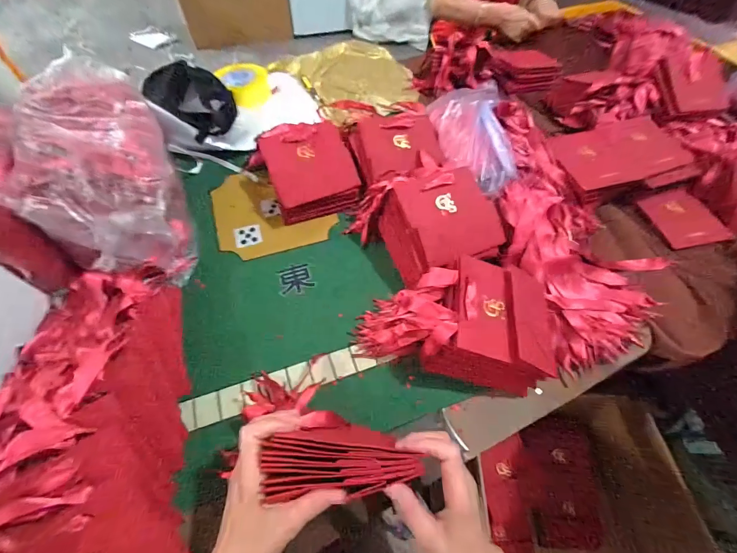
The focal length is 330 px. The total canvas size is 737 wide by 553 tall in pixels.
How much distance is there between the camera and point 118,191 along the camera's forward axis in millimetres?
417

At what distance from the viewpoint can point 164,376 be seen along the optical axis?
16.60 inches

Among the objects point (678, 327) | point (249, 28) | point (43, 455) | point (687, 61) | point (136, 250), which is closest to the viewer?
point (43, 455)

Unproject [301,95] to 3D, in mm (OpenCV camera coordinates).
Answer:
(-160, -432, 790)

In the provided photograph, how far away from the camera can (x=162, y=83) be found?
0.67m

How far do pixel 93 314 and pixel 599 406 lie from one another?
0.96m

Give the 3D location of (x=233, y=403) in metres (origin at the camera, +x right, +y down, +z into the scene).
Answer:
(-0.178, 0.168, 0.438)

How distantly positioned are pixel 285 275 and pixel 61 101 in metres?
0.39

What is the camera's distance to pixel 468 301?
16.06 inches

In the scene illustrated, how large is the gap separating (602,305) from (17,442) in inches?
28.16

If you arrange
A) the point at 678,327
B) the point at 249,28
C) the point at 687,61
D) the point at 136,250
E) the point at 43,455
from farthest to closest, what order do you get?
the point at 249,28
the point at 687,61
the point at 678,327
the point at 136,250
the point at 43,455

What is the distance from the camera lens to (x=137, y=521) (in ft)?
1.12

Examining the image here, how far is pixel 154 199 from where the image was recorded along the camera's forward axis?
42.3cm

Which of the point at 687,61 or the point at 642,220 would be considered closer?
the point at 642,220

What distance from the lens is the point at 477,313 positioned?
0.40 meters

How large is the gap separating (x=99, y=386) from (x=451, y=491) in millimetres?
374

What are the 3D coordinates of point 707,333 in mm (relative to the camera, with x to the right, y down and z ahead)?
(534, 89, 521)

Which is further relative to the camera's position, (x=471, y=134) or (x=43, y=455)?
(x=471, y=134)

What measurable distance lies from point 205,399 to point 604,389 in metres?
0.81

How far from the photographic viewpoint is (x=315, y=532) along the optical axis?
18.46 inches

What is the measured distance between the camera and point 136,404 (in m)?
0.37

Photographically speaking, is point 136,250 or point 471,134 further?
point 471,134

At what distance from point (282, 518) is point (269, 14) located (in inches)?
107.00
